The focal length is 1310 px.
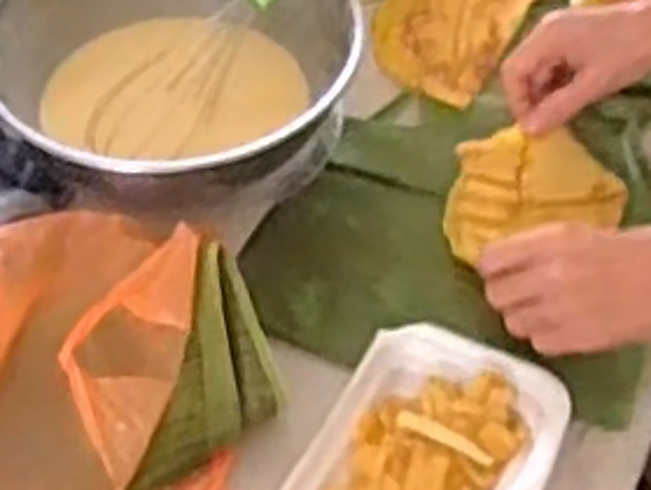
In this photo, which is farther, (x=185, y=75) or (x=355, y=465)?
(x=185, y=75)

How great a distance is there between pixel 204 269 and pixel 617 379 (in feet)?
0.78

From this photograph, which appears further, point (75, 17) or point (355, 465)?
point (75, 17)

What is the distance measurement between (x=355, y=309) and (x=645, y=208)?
8.00 inches

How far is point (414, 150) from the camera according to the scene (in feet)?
2.94

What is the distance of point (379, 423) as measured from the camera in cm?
74.0

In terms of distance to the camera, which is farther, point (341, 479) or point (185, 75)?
point (185, 75)

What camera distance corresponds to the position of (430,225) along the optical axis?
854 millimetres

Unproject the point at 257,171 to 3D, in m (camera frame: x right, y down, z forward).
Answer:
(-0.046, -0.049, 0.876)

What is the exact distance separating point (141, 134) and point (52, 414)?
23.4 centimetres

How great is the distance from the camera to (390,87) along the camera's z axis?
0.94 meters

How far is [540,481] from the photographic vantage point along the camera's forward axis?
0.72m

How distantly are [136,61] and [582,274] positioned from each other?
0.35m

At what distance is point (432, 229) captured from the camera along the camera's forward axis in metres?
0.85

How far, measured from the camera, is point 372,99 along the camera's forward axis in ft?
3.04

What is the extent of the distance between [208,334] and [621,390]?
0.763ft

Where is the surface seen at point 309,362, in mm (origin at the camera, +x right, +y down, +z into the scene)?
(-10, 69, 770)

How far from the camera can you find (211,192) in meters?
0.87

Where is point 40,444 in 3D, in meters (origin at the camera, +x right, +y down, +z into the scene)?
(-0.154, 0.108, 0.699)

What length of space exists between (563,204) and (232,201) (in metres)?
0.21

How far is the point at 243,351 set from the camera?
732mm
